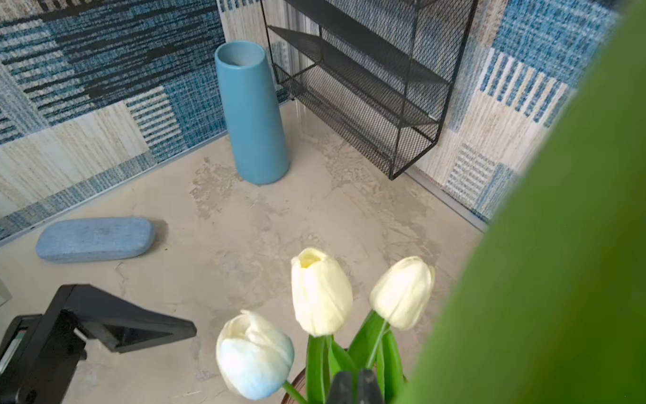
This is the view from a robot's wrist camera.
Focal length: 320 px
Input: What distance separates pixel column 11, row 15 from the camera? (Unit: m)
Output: The camera sees pixel column 11, row 15 at a depth of 0.467 m.
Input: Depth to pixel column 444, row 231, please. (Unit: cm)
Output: Pixel column 444, row 231 sits 54.8 cm from the camera.
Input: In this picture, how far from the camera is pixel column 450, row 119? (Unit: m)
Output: From the viewpoint of this photo, pixel column 450, row 119 is 0.541 m away.
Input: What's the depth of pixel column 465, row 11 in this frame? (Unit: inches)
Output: In camera coordinates, pixel column 465, row 11 has a depth of 16.4 in.
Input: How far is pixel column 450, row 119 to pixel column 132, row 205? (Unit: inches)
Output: Going straight from pixel column 450, row 119 to pixel column 132, row 205 covers 22.6 in.
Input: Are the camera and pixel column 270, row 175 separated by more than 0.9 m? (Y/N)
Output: N
